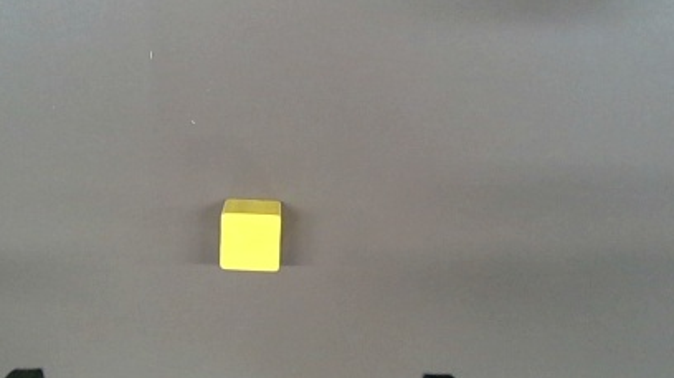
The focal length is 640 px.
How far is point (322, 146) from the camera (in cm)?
56.5
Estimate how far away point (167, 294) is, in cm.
59.5
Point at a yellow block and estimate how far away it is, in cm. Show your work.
Position in the image: (250, 230)
Endpoints: (220, 235), (280, 235)
Size in pixels = 280 - 220 = 60 px
True size: about 4.9 cm
Distance from the camera = focal length * true size / size in pixels = 640 * 4.9 / 60 = 52.3 cm
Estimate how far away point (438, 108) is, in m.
0.56
